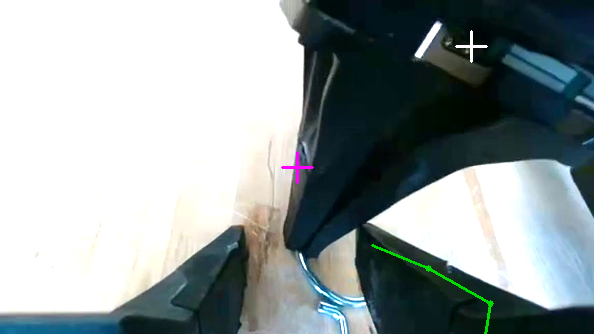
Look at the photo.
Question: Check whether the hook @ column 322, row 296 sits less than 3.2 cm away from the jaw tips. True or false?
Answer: true

